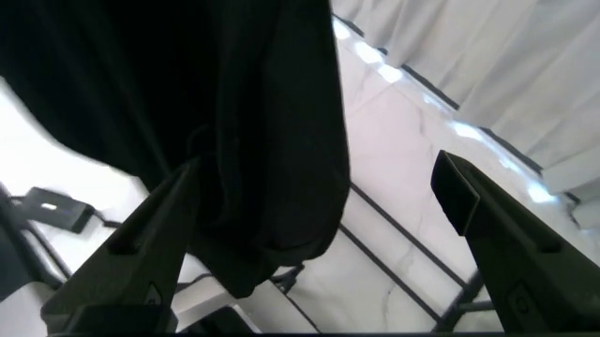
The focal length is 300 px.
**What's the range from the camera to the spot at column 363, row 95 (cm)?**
I'd estimate 131.1 centimetres.

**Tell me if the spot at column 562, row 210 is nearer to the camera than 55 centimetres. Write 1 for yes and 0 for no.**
0

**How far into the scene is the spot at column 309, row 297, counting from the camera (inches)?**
36.5 inches from the camera.

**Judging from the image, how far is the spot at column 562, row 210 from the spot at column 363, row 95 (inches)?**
~33.9 inches

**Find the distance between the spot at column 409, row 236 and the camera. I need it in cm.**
The depth is 103.0 centimetres.

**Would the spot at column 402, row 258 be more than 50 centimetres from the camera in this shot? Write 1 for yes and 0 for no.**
1

